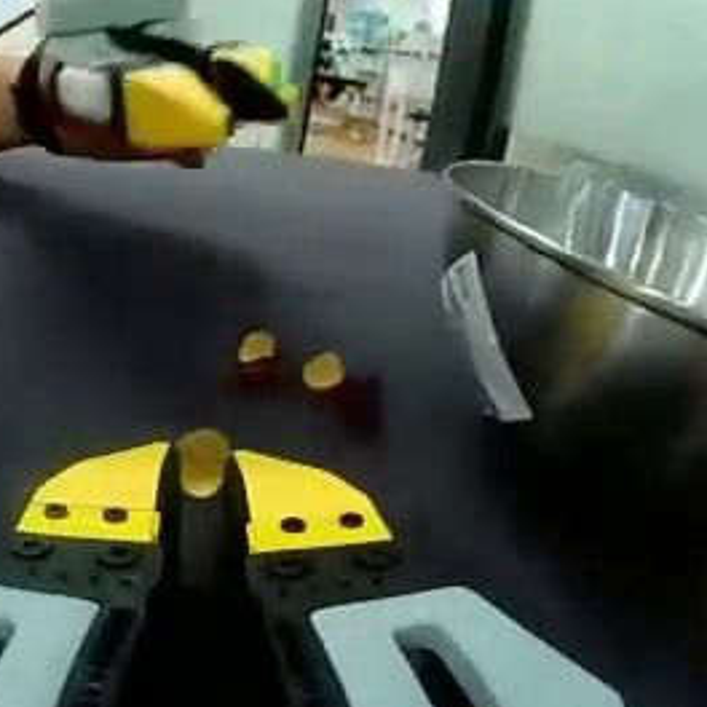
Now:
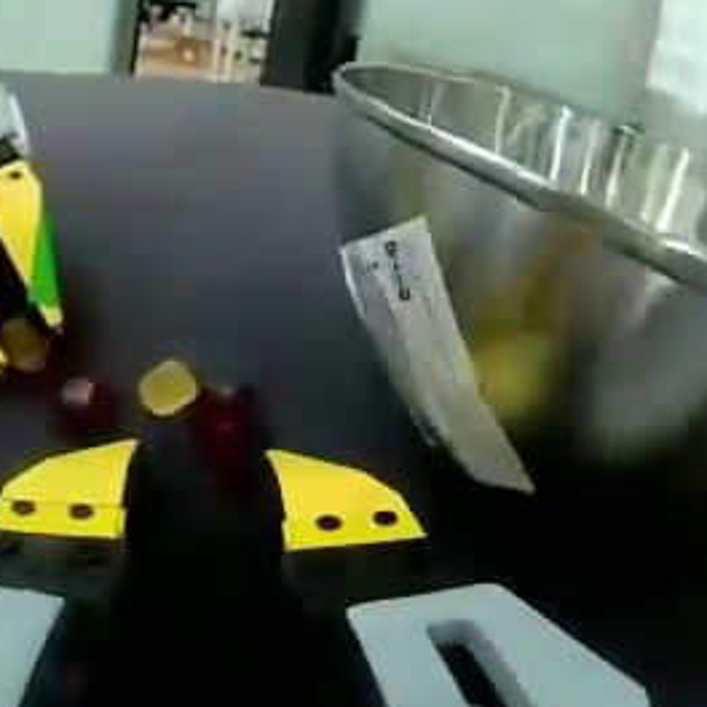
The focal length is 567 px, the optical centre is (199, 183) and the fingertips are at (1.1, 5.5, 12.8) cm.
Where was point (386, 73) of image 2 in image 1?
[483, 168]
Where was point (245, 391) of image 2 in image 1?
[372, 378]
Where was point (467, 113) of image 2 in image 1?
[539, 199]
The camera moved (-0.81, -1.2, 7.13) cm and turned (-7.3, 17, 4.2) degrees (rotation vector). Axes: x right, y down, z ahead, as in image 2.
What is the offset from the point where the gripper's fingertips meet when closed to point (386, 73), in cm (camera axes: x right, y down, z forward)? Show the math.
Same point in image 1: (483, 168)
Lens distortion: too large to triangulate
Depth: about 15.4 cm
Right of the camera: about 5.4 cm
Down from the camera: about -3.1 cm
Offset = (right, down, depth) - fingertips = (5.4, -3.1, 15.4) - (1.1, 5.5, 12.8) = (4.3, -8.6, 2.6) cm
Would the fingertips close on that exact spot? no
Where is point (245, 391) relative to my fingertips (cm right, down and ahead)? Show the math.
Same point in image 1: (372, 378)
Lens distortion: large, but it has little effect on this depth
Corrected for the turn = (372, 378) rotated by (7.3, -17, -4.2) degrees = (206, 287)
Disparity in y = 287 - 391 = -104 px
Pixels from centre = 287 - 183 = 104 px
Depth = (focal length * move down - pixels from centre * move ahead) / disparity = (567 * (-1.2) - 104 * 7.13) / (-104) = (-680.4 - 741.52) / (-104) = -1421.92 / (-104) = 13.7 cm
Right of the camera: about 1.2 cm
Down from the camera: about 5.3 cm
Offset = (right, down, depth) - fingertips = (1.2, 5.3, 13.7) - (1.1, 5.5, 12.8) = (0.1, -0.2, 0.9) cm
Would the fingertips close on that exact spot? maybe
